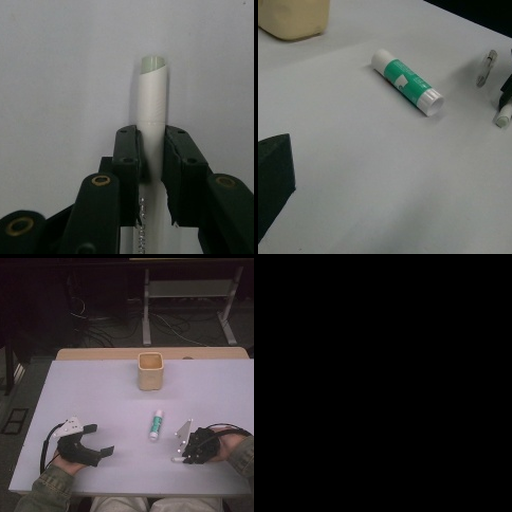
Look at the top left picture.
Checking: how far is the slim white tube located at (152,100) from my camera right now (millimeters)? about 86 mm
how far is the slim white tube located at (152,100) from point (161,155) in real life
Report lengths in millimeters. about 22 mm
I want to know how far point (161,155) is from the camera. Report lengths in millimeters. about 91 mm
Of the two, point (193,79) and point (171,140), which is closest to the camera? point (171,140)
